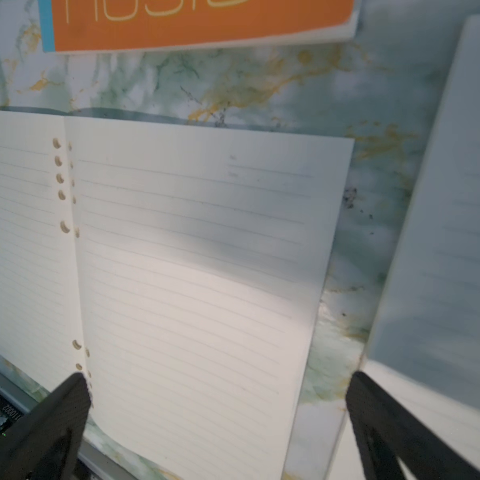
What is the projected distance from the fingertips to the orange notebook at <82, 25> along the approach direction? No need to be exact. approximately 10 cm
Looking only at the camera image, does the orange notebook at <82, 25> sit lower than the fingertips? no
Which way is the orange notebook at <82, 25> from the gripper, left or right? left
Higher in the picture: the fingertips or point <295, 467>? the fingertips
